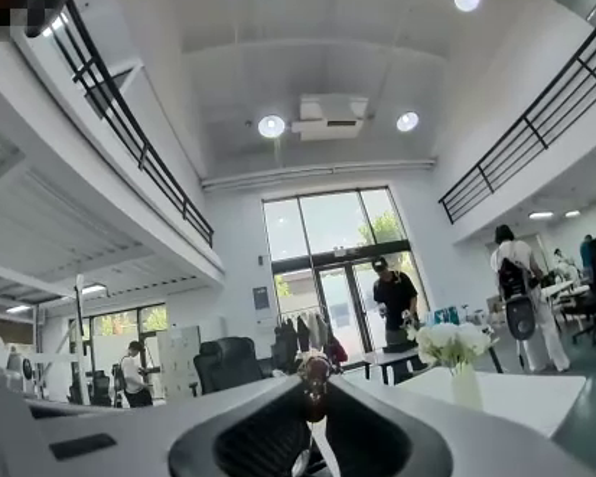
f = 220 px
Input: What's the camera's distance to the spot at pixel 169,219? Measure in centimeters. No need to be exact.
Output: ~253 centimeters
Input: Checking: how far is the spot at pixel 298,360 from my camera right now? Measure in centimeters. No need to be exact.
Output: ~371 centimeters
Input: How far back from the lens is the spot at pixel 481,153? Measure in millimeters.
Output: ~3795 millimeters
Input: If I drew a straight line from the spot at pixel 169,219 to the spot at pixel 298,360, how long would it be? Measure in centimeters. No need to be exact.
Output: ~323 centimeters
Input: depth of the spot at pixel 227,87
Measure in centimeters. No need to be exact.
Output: ~394 centimeters
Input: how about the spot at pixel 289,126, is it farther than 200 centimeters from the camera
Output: yes
